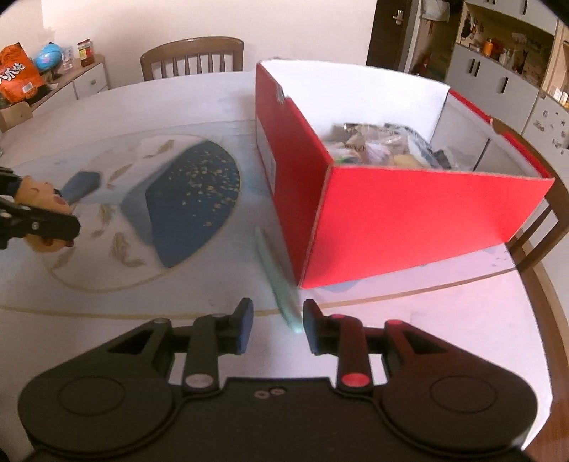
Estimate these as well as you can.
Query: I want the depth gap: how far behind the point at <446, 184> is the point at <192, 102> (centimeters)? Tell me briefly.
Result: The gap is 28.1 cm.
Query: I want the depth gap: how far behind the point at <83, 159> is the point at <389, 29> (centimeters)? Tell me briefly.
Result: The gap is 165.5 cm.
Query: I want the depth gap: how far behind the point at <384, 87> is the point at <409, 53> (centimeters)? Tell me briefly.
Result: The gap is 178.0 cm.
